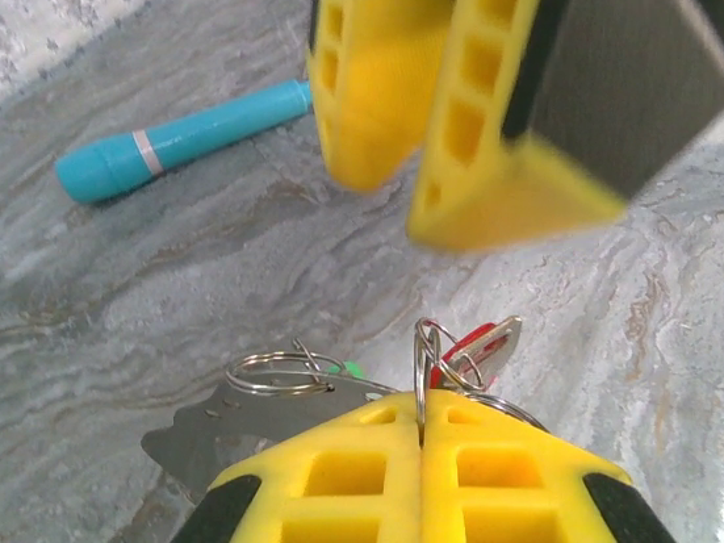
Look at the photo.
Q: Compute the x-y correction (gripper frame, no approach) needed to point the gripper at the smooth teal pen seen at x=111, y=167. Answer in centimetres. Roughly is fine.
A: Left by 24 cm, then down by 6 cm
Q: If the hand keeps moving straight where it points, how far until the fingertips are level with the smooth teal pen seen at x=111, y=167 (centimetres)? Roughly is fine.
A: 30 cm
